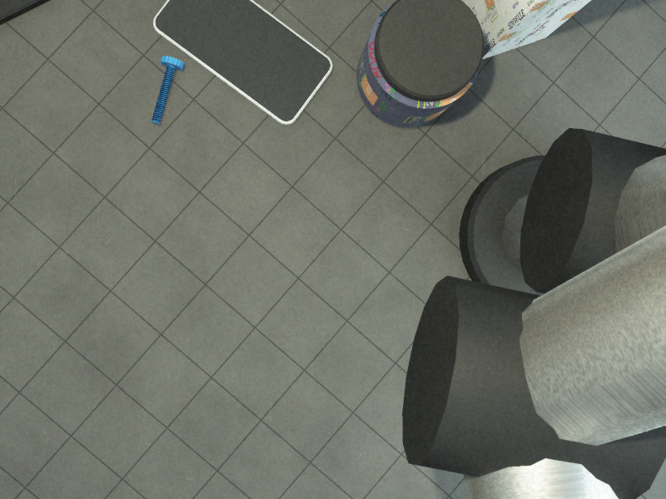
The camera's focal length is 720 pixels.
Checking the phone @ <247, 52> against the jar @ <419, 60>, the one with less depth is the jar.
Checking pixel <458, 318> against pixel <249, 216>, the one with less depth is pixel <458, 318>.
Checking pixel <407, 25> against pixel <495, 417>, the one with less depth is pixel <495, 417>.
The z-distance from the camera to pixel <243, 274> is 61.8 cm.
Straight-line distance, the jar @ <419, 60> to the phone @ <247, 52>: 16.4 cm.
